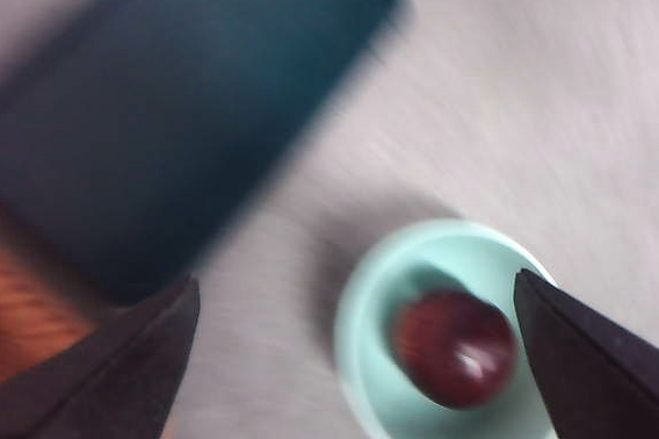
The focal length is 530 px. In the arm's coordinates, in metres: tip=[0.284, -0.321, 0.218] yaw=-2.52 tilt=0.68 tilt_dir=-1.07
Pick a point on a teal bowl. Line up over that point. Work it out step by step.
Teal bowl: pixel (436, 253)
Going straight down, the gripper lands at: (331, 316)
Offset right in the picture ≈ 0.064 m
Offset up in the picture ≈ 0.036 m
Picture right, in the arm's axes = (cos(yaw), sin(yaw)) = (cos(-2.52), sin(-2.52)) = (-0.813, -0.582)
Picture up, in the arm's axes = (-sin(yaw), cos(yaw)) = (0.582, -0.813)
Move = offset right × picture right + offset up × picture up = 0.064 × (-0.813, -0.582) + 0.036 × (0.582, -0.813) = (-0.031, -0.067) m
Goal = tip + move = (0.284, -0.321) + (-0.031, -0.067) = (0.253, -0.388) m
Distance to move = √((-0.031)² + (-0.067)²) = 0.074 m
Lined up already (within 0.02 m)? 0.074 ≥ 0.02, so no
